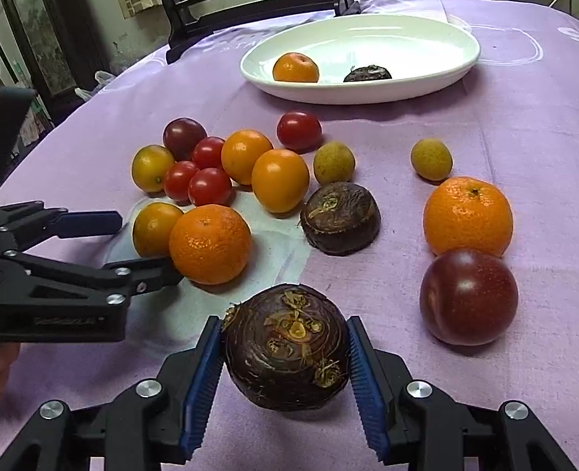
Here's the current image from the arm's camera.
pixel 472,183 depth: 13.9 cm
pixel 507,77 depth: 25.4 cm
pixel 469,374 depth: 11.5 cm
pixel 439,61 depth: 29.3 cm
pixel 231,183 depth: 24.0 cm
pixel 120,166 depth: 31.4 cm
